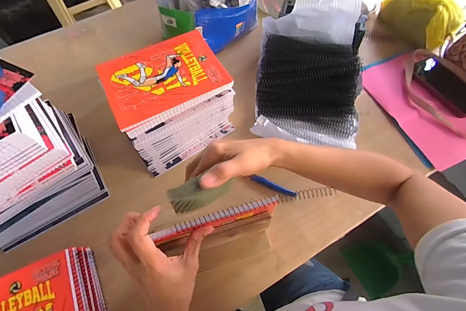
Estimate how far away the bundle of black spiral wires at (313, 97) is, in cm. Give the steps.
Edges: (257, 75), (362, 89)
True size: about 22.7 cm
Size in the image = sqrt((362 - 257)^2 + (89 - 75)^2) = 106 px
Focal length: about 250 px
Depth = focal length * true size / size in the image = 250 * 22.7 / 106 = 53.5 cm
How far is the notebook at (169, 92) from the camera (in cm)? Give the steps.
Edges: (107, 100), (214, 54)
True size: about 20.0 cm
Size in the image = sqrt((214 - 107)^2 + (100 - 54)^2) = 116 px
Depth = focal length * true size / size in the image = 250 * 20.0 / 116 = 43.1 cm
